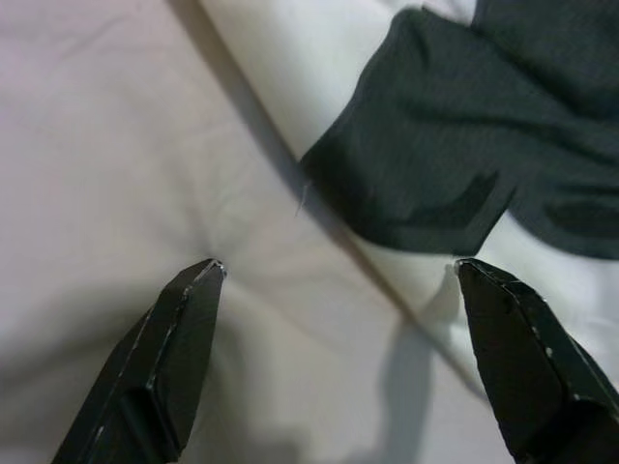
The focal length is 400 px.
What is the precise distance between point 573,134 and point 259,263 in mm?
98

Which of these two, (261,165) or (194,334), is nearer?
(194,334)

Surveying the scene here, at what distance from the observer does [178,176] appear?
105 mm

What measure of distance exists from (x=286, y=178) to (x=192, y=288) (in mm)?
42

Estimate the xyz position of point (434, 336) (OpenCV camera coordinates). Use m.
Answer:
(0.036, 0.030, 0.118)

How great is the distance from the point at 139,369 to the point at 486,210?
3.86 inches

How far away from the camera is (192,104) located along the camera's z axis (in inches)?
4.12

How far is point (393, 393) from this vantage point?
12.8 cm

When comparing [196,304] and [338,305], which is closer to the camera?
[196,304]

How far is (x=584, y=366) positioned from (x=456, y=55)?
0.271 feet

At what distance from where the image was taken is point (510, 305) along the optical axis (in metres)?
0.084

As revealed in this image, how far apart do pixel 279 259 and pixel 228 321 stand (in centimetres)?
2.2

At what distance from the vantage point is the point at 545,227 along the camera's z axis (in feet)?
0.391

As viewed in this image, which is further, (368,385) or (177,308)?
(368,385)

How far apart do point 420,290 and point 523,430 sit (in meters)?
0.045

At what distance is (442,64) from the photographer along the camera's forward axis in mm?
108

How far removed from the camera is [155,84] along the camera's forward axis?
0.101 metres

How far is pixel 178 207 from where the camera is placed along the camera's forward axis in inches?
4.17

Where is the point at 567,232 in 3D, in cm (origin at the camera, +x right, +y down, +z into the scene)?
(7.6, 0.0, 11.9)

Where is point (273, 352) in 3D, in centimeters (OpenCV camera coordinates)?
(-1.1, 3.5, 11.8)

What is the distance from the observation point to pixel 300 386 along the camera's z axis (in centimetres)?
12.0
